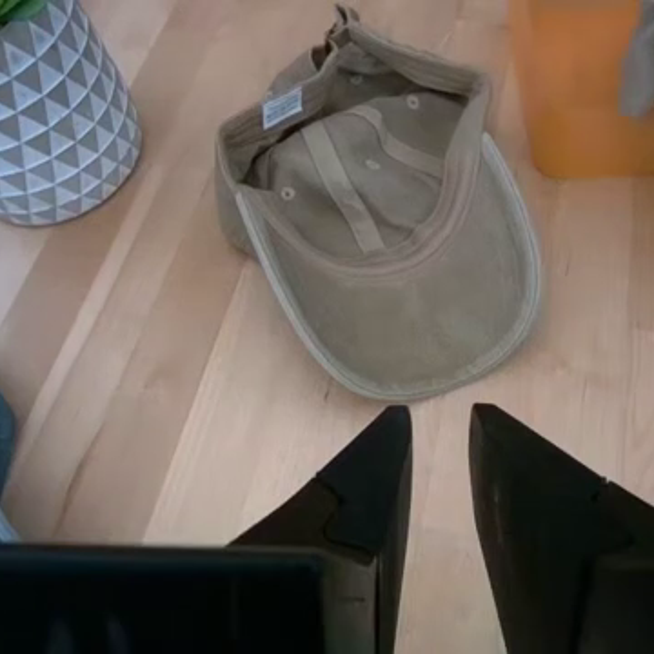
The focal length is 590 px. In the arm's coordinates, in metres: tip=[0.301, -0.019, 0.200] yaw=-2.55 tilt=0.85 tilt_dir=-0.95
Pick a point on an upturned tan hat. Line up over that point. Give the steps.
Upturned tan hat: at (376, 229)
Going straight down, the gripper lands at: (405, 573)
Error right in the picture ≈ -0.014 m
Error up in the picture ≈ 0.203 m
Picture right, in the arm's axes = (cos(yaw), sin(yaw)) = (cos(-2.55), sin(-2.55)) = (-0.830, -0.558)
Picture up, in the arm's axes = (-sin(yaw), cos(yaw)) = (0.558, -0.830)
Move = error right × picture right + error up × picture up = -0.014 × (-0.830, -0.558) + 0.203 × (0.558, -0.830) = (0.125, -0.161) m
Target = tip + move = (0.301, -0.019) + (0.125, -0.161) = (0.426, -0.180) m
Distance to move = √(0.125² + (-0.161)²) = 0.204 m
Lined up before the move (within 0.02 m)? 0.204 ≥ 0.02, so no
